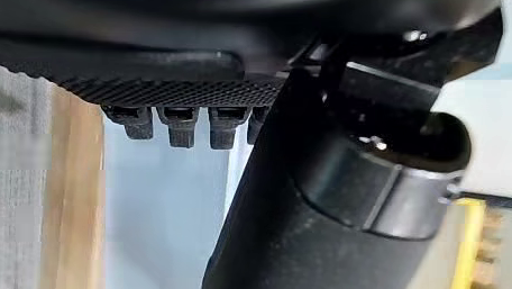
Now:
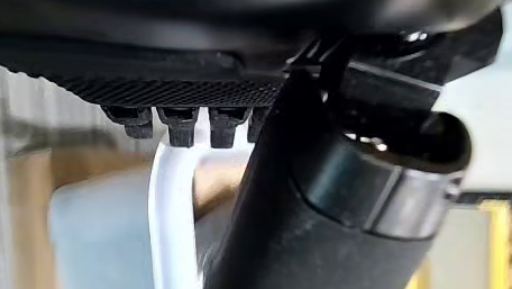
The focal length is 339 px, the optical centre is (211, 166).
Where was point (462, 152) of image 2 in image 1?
on the gripper
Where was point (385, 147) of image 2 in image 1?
on the gripper
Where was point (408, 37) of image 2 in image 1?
on the gripper
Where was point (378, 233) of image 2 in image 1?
on the gripper
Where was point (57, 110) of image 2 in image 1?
hidden
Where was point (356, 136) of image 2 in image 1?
on the gripper
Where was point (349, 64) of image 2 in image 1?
on the gripper
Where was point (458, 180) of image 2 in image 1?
on the gripper
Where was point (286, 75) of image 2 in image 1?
on the gripper
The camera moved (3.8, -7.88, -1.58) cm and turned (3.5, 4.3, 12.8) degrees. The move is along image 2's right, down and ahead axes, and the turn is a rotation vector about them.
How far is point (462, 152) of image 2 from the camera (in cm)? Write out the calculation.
Same point in image 1: it moves with the camera, so can't triangulate
Estimated depth ≈ 6.4 cm
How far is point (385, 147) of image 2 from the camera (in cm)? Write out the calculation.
Same point in image 1: it moves with the camera, so can't triangulate
Estimated depth ≈ 6.2 cm
